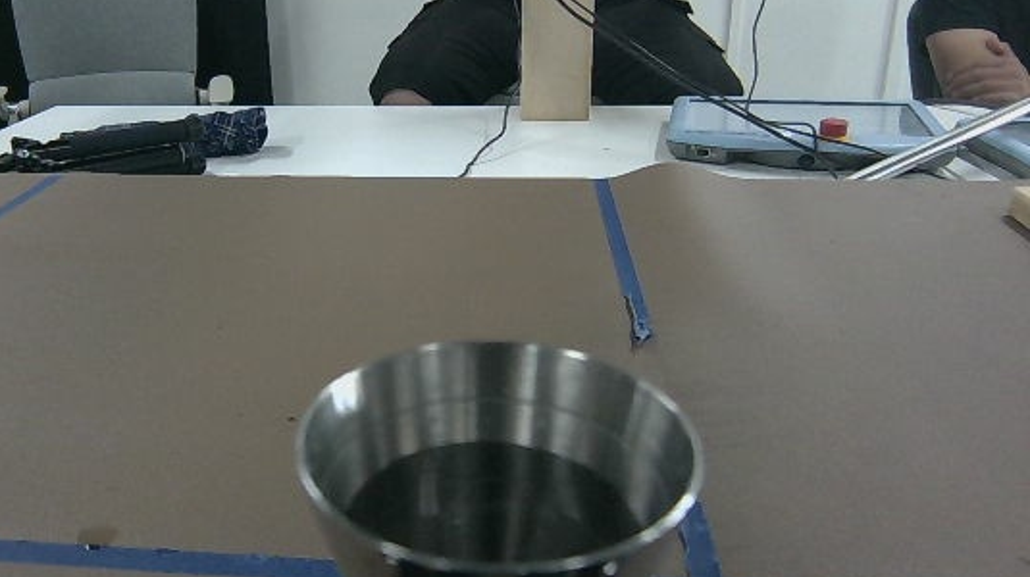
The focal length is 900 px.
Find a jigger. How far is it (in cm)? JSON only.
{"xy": [501, 489], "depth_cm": 22.9}
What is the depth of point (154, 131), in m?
1.00
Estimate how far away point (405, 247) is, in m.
0.52
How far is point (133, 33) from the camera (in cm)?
226.6
